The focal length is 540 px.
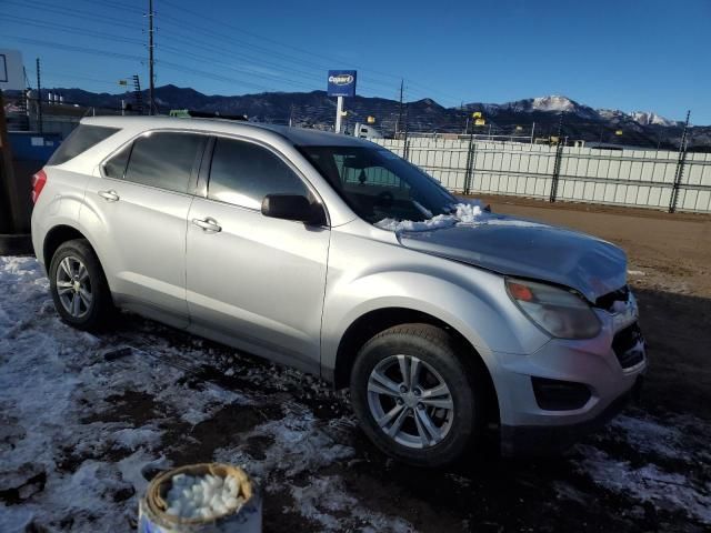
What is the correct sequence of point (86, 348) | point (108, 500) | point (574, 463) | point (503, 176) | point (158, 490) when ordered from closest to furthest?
1. point (158, 490)
2. point (108, 500)
3. point (574, 463)
4. point (86, 348)
5. point (503, 176)

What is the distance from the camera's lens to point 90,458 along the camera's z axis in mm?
2793

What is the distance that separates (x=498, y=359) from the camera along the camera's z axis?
258 centimetres

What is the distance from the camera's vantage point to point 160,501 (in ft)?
4.94

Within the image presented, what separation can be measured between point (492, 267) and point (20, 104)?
30.1 meters

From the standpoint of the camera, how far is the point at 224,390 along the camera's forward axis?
12.0 ft

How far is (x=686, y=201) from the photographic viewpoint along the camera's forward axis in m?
20.1

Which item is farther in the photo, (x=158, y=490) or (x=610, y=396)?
(x=610, y=396)

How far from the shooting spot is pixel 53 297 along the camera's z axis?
4.54 meters

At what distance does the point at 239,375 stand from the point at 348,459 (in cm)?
125

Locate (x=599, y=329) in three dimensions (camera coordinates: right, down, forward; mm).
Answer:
(1205, 310, 2648)

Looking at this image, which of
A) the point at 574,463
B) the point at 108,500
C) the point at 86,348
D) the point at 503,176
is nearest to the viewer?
the point at 108,500

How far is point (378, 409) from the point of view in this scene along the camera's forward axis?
299 centimetres

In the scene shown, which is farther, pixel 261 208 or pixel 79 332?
pixel 79 332

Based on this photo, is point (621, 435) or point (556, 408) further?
point (621, 435)

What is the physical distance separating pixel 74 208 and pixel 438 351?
3.17 metres

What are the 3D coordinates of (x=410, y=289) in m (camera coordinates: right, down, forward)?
(0.29, 0.12, 2.79)

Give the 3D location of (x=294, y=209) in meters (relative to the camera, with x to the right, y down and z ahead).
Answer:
(-0.35, -0.33, 3.10)

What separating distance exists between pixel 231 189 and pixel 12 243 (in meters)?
4.65

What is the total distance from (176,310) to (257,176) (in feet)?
3.74

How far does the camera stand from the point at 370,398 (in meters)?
2.99

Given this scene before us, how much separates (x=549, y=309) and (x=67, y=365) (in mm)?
3293

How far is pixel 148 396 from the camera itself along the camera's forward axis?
3498 mm
